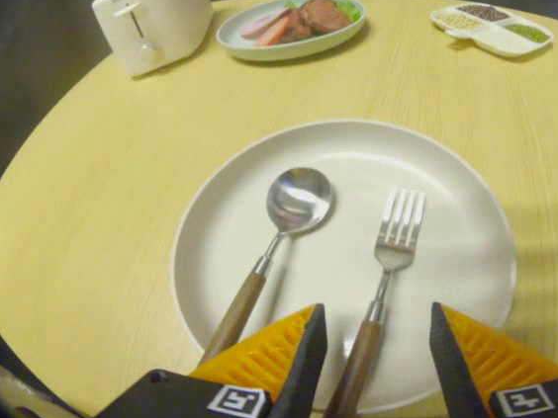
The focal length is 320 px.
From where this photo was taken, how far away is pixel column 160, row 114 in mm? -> The camera is 360 mm from pixel column 160, row 114.
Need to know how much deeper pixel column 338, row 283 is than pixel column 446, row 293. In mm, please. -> Pixel column 338, row 283 is 27 mm farther back.
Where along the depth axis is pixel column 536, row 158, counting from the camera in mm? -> Maybe 205 mm.
